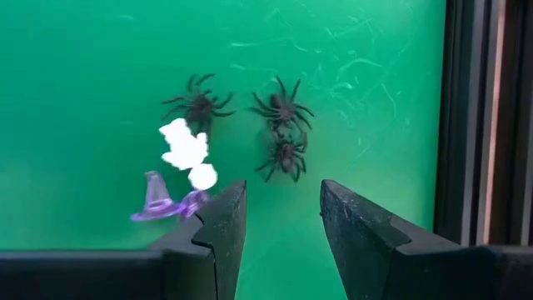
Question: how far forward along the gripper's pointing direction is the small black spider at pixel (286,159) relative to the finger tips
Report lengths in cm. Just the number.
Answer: 4.0

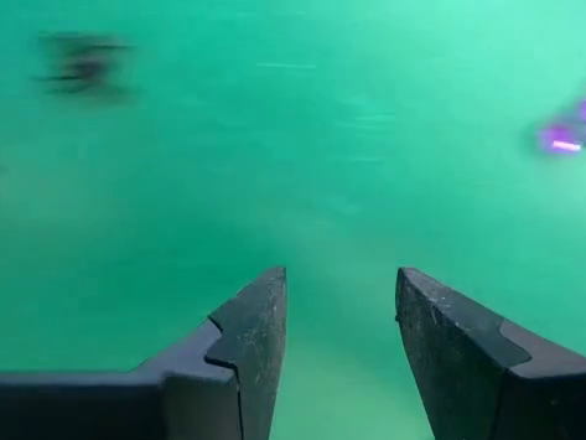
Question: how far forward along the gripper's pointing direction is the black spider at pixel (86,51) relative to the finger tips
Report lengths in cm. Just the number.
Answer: 7.7

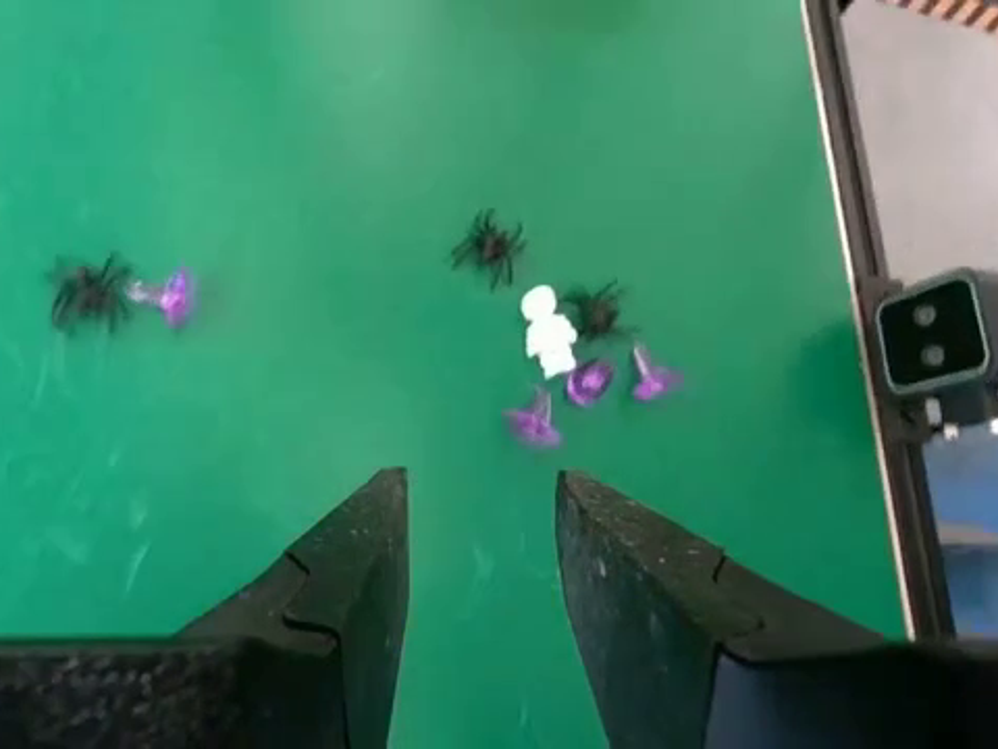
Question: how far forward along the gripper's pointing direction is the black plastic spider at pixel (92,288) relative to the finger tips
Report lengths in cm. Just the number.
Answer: 14.4

